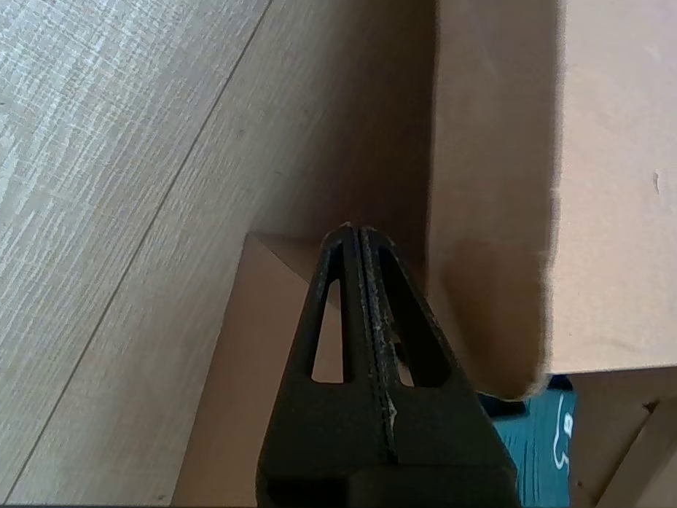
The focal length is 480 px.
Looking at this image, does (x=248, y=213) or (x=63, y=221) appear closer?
(x=63, y=221)

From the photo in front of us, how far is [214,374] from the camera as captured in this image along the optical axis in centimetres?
23.3

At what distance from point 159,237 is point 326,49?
11.4 cm

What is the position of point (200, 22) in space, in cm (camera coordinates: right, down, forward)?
(-5.5, -9.1, 18.4)

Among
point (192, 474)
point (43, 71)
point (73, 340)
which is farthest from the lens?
point (192, 474)

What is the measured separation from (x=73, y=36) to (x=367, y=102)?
0.133m

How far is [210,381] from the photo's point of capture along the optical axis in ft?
0.774

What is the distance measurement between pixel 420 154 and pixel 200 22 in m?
0.138

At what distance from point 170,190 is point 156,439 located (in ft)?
0.420

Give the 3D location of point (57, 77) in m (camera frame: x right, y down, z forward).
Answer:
(-0.100, -0.063, 0.163)

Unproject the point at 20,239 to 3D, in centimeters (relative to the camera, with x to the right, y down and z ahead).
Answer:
(-12.1, -0.6, 17.2)

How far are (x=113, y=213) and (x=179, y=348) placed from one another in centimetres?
7.3

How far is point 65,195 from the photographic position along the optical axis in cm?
17.6

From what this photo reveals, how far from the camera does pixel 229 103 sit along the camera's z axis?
0.201 metres

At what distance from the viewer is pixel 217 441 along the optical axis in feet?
0.734

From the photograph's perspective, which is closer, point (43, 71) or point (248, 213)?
point (43, 71)

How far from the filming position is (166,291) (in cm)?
21.1

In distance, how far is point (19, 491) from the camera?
8.01 inches

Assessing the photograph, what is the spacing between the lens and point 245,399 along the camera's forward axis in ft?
0.689

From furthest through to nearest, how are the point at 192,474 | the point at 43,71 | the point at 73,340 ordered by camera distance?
the point at 192,474 > the point at 73,340 > the point at 43,71

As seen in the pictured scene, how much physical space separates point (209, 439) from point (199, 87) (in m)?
0.164

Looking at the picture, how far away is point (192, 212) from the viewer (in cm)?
20.6
